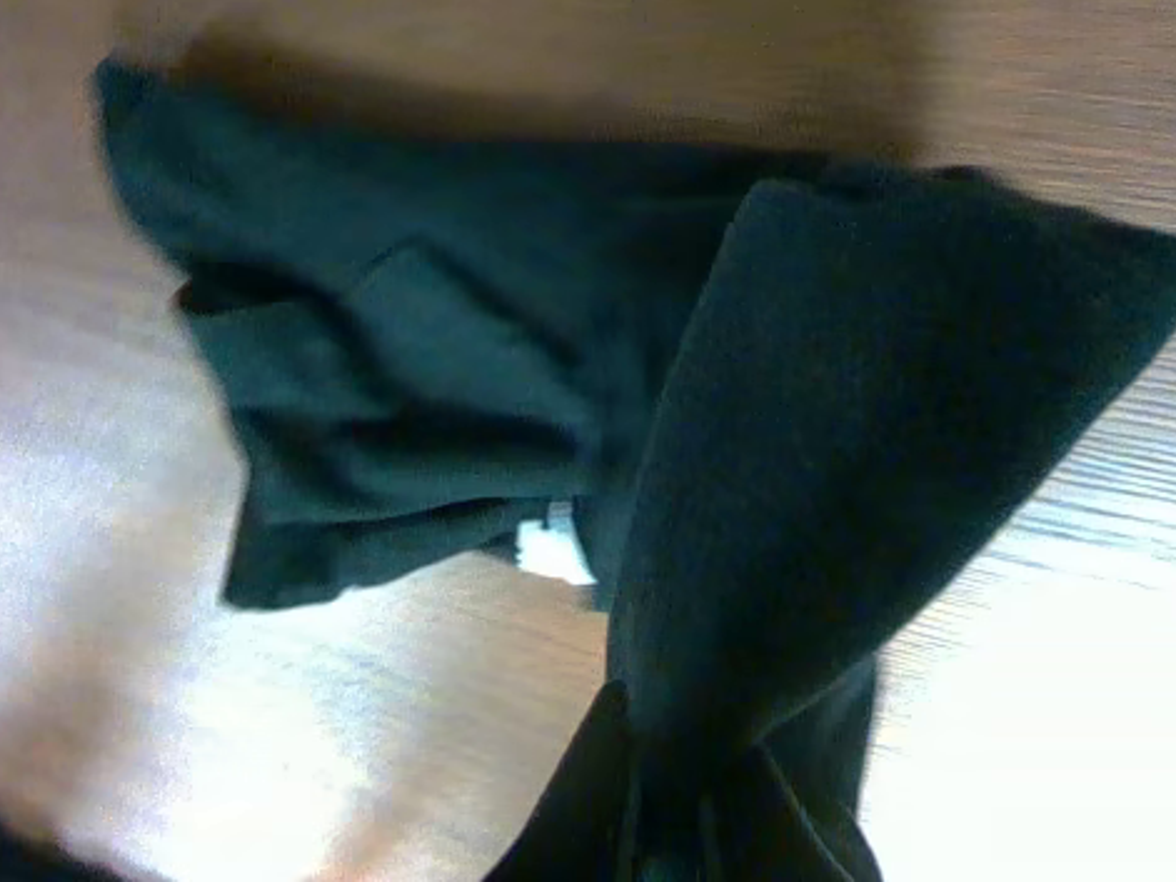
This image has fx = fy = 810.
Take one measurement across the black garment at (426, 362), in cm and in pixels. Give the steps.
Physical size ≈ 14.0 cm
Opposite edges: (398, 576), (456, 143)
Size in pixels = √((456 - 398)² + (576 - 143)²) = 437 px
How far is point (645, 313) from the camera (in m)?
0.211
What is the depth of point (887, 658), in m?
0.238
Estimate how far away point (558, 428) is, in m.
0.234
